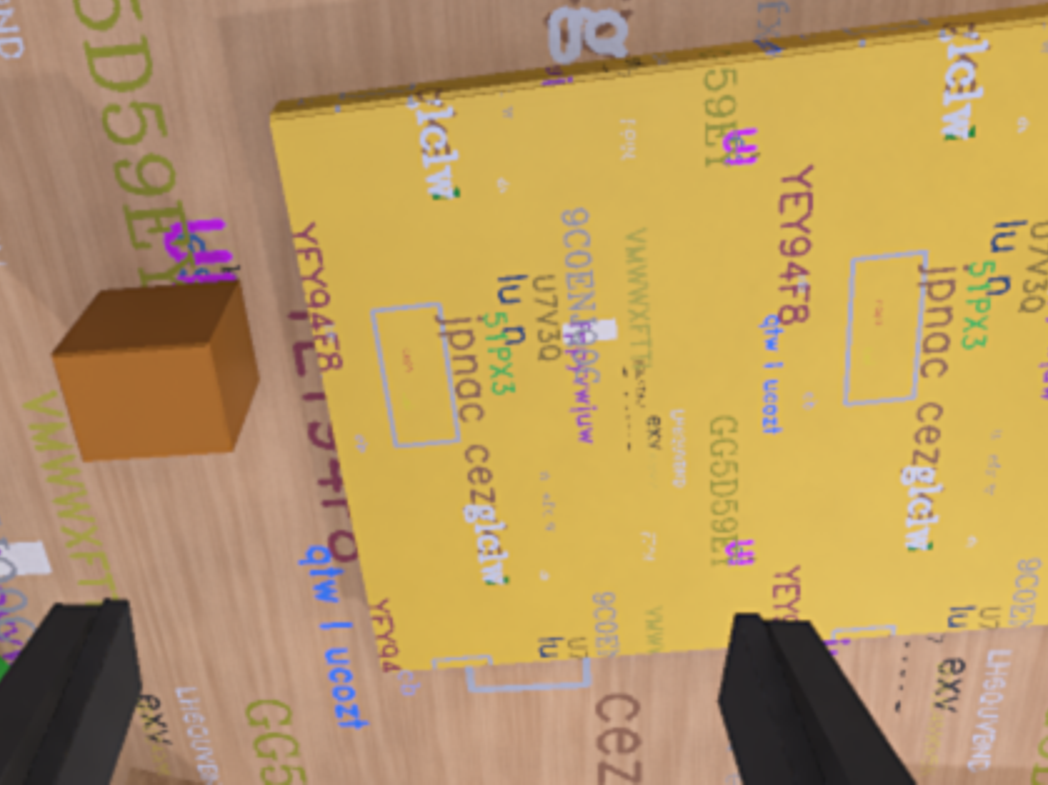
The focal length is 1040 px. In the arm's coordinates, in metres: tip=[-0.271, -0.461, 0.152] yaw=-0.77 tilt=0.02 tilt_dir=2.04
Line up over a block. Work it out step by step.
Block: at (158, 371)
Going straight down, the gripper lands at: (450, 223)
Gap right in the image ≈ -0.053 m
Gap up in the image ≈ -0.023 m
Image right, in the arm's axes = (cos(yaw), sin(yaw)) = (cos(-0.77), sin(-0.77)) = (0.718, -0.696)
Image up, in the arm's axes = (-sin(yaw), cos(yaw)) = (0.696, 0.718)
Move = gap right · image right + gap up · image up = -0.053 · (0.718, -0.696) + (-0.023) · (0.696, 0.718) = (-0.054, 0.020) m
New position = tip + move = (-0.271, -0.461) + (-0.054, 0.020) = (-0.325, -0.441) m
Length of the move = √((-0.054)² + 0.020²) = 0.058 m
Already lined up (within 0.02 m)? 0.058 ≥ 0.02, so no
